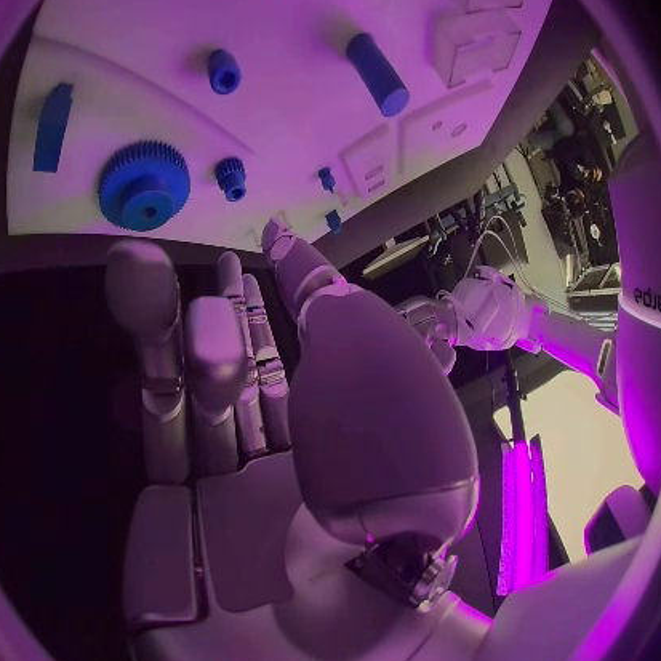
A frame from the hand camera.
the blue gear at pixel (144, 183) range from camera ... 84 millimeters.
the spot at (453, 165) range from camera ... 318 millimeters.
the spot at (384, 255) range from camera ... 1624 millimeters.
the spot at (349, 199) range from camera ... 293 millimeters.
